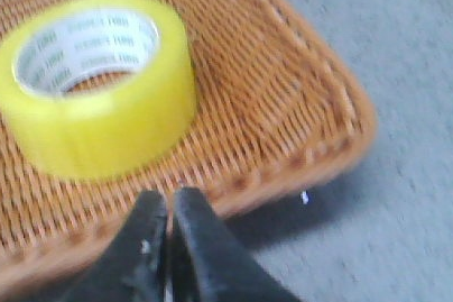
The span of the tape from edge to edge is 10.2 centimetres.
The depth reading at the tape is 26.6 centimetres.
